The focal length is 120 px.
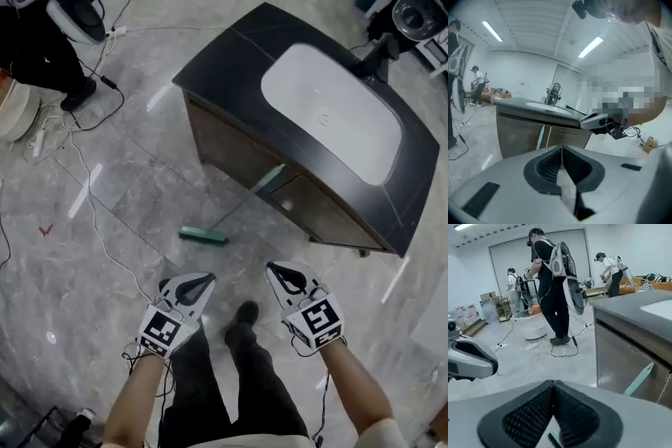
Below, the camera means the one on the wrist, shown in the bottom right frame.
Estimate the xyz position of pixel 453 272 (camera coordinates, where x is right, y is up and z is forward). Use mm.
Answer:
(-3940, 2269, 3004)

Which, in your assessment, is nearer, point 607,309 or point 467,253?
point 607,309

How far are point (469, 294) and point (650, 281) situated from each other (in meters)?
5.71

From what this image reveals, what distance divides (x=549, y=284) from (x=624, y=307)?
3.573 ft

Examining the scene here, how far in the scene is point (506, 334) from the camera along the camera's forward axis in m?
2.45

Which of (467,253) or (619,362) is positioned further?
(467,253)

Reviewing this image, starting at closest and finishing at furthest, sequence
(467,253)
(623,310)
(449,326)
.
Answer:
(449,326) → (623,310) → (467,253)

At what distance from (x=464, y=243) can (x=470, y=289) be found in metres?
1.70

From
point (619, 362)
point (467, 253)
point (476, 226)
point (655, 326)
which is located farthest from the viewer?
point (467, 253)

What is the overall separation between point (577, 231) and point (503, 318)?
13.062 feet

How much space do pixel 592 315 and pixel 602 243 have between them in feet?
10.32

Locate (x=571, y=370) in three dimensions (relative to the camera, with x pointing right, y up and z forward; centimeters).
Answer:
(12.5, -36.3, 123.0)

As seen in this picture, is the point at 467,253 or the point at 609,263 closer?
the point at 609,263

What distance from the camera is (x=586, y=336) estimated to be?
1.78 metres

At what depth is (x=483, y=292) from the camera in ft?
11.79

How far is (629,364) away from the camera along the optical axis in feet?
1.26

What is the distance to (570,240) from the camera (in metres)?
3.40

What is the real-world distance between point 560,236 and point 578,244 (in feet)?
2.40

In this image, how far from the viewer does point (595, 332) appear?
1.895 feet

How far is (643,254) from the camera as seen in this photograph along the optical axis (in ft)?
8.31

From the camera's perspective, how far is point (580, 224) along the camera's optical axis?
10.056ft

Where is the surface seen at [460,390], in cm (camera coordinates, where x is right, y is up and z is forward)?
(-118.7, -69.2, 111.1)

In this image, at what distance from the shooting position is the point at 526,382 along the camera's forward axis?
3.829 ft
